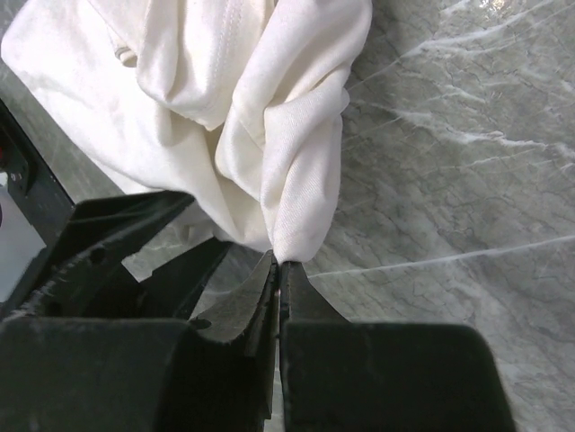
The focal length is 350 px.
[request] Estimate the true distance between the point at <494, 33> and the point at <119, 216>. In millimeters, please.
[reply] 214 mm.
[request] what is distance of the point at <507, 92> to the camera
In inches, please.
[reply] 6.0 in.
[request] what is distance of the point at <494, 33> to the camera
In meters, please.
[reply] 0.149 m.
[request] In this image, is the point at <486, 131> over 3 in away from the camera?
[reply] Yes.
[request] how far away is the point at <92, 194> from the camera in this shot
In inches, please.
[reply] 15.1 in.
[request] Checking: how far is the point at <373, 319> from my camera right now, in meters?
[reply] 0.230 m.
